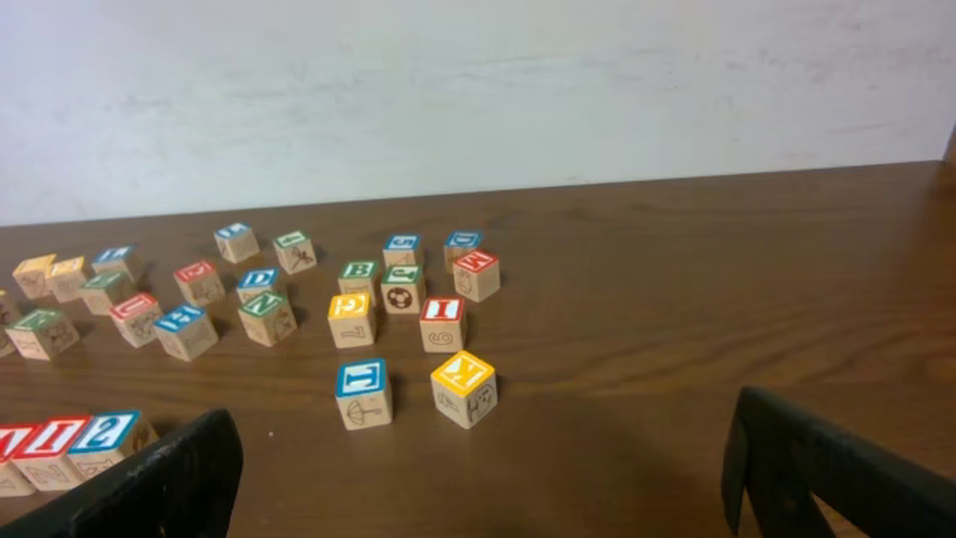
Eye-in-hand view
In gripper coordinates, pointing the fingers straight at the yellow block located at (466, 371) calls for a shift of 0.2 inches left and 4.6 inches down.
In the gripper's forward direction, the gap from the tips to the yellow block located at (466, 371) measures 7.1 inches.
